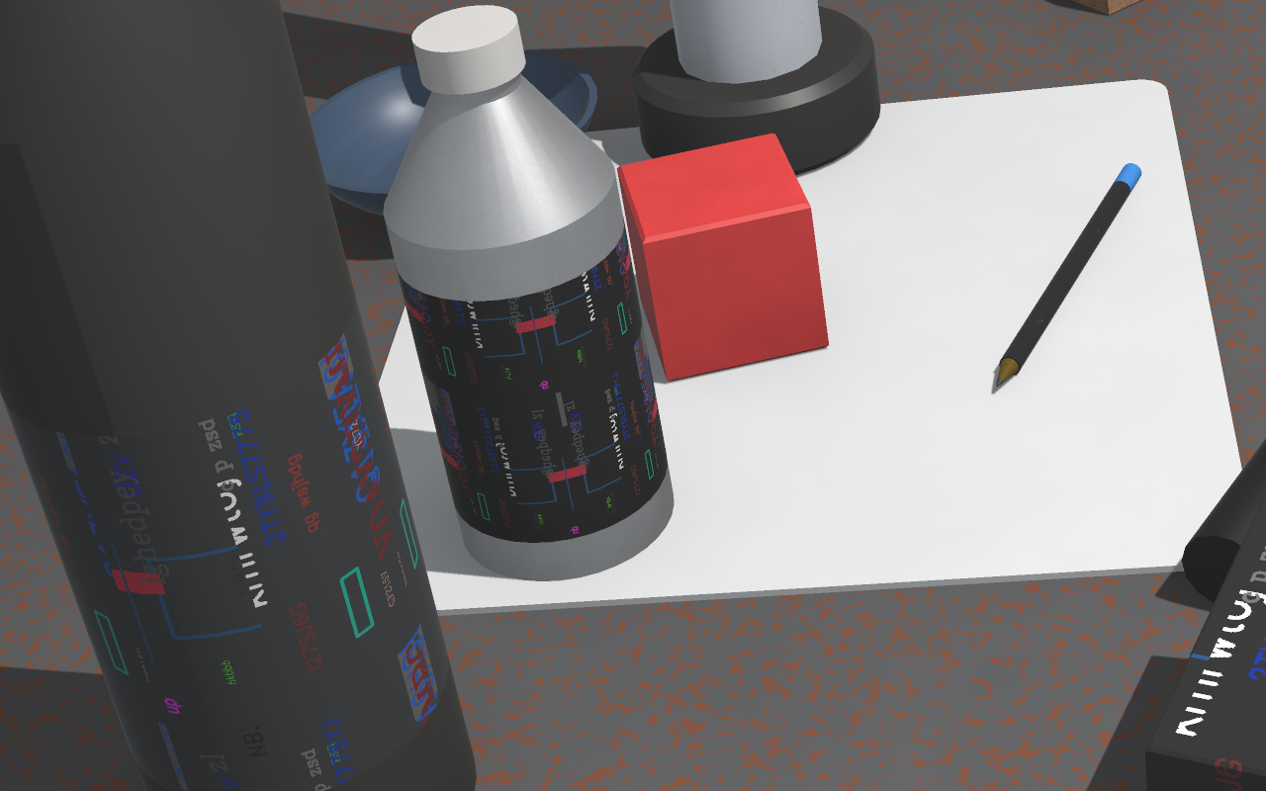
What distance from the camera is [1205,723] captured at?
0.514 m

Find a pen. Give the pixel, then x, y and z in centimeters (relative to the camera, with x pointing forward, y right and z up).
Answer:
(1067, 273), at (80.8, 15.0, 4.2)

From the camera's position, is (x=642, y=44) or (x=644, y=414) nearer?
(x=644, y=414)

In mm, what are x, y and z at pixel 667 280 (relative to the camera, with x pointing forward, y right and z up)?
(780, 11, 38)

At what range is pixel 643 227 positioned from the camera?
0.778 m

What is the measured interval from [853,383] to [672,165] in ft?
0.329

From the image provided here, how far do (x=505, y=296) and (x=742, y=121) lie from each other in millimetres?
255

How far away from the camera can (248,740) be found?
0.585 meters

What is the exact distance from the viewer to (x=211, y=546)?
0.553 metres

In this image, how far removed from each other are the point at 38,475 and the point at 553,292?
6.54 inches

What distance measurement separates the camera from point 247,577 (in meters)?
0.559

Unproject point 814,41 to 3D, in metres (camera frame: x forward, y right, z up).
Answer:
(0.914, 0.071, 0.138)

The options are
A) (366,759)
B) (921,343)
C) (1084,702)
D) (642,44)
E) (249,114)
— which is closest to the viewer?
(249,114)

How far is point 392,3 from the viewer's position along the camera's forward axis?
1125 mm

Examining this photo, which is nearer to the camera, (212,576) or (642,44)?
(212,576)

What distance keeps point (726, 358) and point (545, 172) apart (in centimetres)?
16.0

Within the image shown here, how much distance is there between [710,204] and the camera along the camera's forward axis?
78.4 centimetres

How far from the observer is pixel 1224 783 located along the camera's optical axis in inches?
19.89
